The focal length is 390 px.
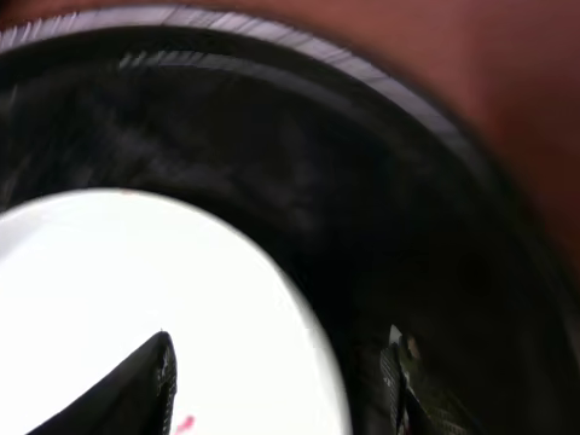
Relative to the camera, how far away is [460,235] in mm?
163

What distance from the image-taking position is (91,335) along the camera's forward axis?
157 mm

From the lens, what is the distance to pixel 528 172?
178 millimetres

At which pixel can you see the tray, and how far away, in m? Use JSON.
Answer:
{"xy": [406, 218], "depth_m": 0.168}

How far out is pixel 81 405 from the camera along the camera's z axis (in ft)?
0.200

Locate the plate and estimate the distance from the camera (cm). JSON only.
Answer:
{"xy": [106, 315], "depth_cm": 15.8}

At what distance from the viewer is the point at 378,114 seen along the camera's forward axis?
0.168m

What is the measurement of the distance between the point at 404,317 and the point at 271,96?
11.2 cm

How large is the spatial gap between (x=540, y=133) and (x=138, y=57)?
18.3cm

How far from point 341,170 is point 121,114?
0.339ft

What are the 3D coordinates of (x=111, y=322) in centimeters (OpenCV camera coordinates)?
(-7.4, 4.3, 15.8)

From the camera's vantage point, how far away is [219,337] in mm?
161

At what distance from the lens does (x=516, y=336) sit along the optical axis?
0.161 meters

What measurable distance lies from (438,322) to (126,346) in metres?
0.129

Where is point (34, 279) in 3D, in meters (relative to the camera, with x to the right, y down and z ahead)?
(-0.107, 0.026, 0.158)

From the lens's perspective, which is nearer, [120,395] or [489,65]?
[120,395]

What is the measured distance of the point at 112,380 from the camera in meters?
0.069

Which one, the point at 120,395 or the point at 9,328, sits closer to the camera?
the point at 120,395
